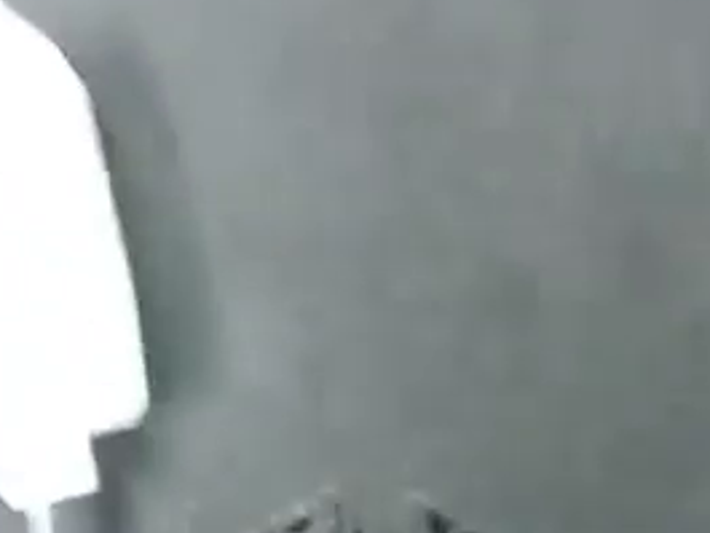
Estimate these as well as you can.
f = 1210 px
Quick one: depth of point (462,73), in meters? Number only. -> 0.163
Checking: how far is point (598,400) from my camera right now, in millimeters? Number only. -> 158
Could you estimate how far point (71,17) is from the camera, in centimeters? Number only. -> 17.1
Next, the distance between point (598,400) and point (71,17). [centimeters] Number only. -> 8.7
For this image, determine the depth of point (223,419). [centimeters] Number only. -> 16.6
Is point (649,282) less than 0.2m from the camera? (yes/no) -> yes
